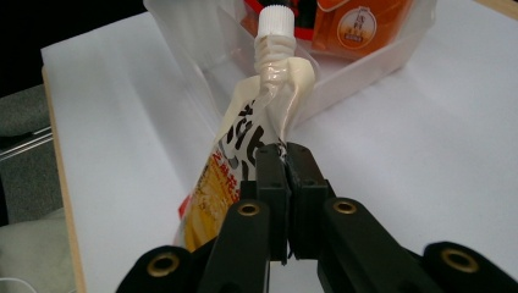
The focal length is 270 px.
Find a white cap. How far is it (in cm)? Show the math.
Location: (273, 18)
Endpoints: (259, 21), (293, 23)
Span in pixels = √((293 − 259)² + (23 − 21)²) = 34 px
Physical span ≈ 1.8 cm
Distance from the camera = focal length × physical span ÷ span in pixels = 270 × 1.8 ÷ 34 = 14.3 cm
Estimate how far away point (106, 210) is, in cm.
21.6
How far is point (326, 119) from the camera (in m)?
0.25
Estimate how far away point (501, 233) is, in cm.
18.7
